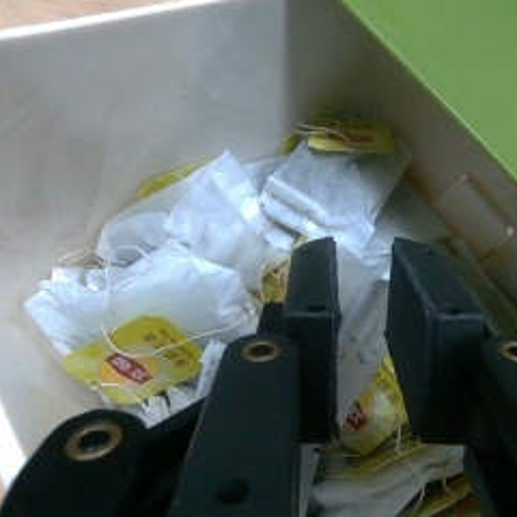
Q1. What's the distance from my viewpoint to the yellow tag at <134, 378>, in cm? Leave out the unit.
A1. 12.6

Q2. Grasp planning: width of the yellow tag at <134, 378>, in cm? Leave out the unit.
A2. 1.9

